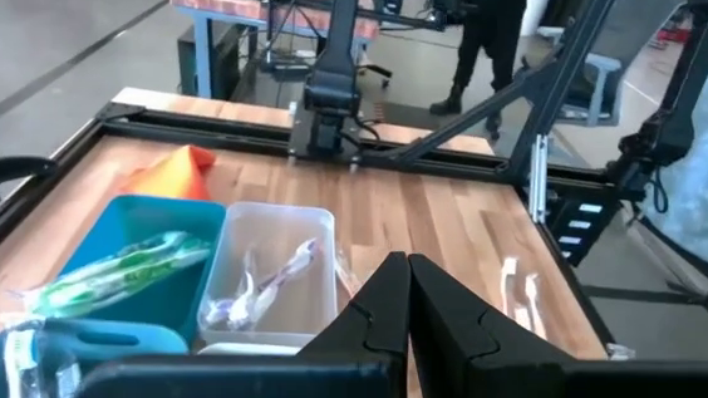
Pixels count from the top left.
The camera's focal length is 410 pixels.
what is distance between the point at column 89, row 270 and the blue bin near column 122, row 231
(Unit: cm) 12.2 cm
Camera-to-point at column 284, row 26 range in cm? 161.6 cm
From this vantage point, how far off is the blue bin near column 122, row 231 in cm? 48.1 cm
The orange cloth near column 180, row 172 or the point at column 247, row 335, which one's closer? the point at column 247, row 335
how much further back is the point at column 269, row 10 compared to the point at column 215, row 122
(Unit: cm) 77.2 cm
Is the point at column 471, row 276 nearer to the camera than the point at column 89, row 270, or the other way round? the point at column 89, row 270
